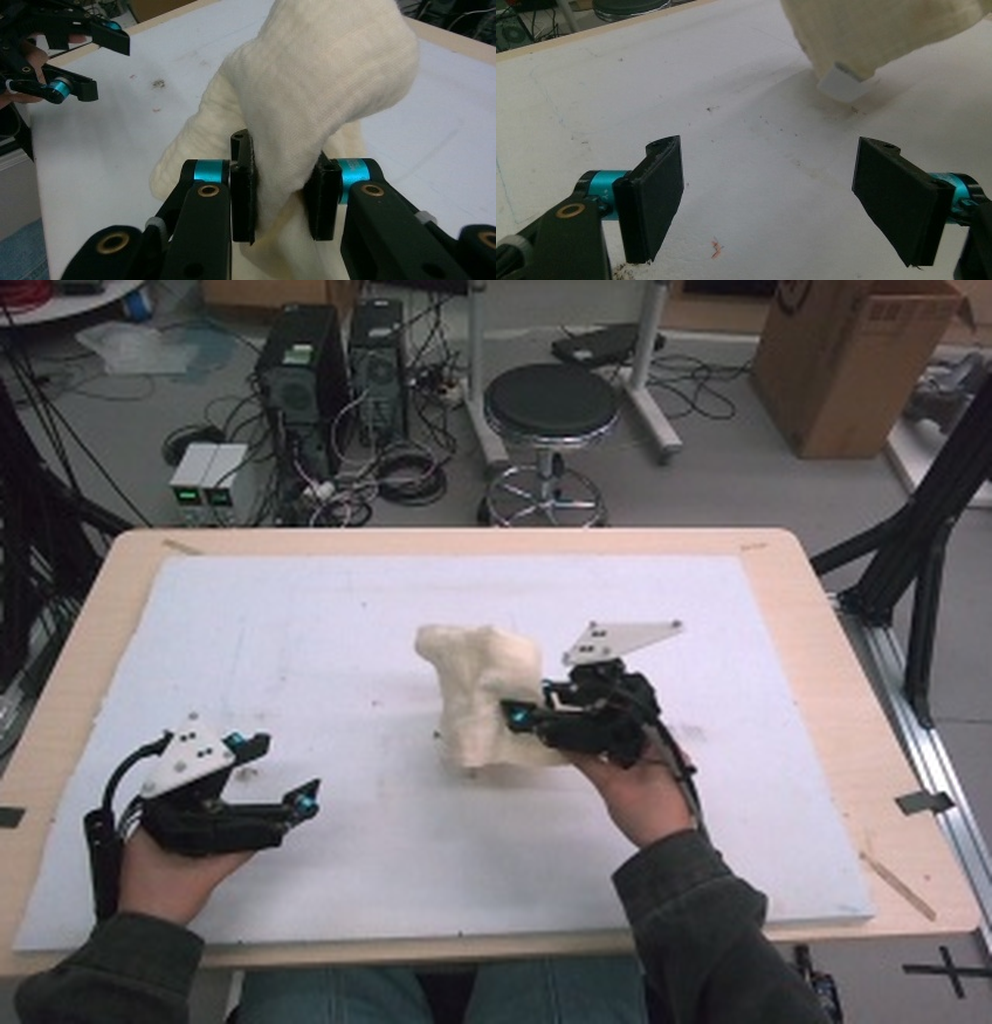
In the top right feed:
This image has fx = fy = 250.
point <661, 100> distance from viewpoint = 26.5 centimeters.
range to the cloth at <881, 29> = 18.8 centimeters.
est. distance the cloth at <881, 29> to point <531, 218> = 28.3 centimeters.
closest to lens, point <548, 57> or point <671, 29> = Point <548, 57>.
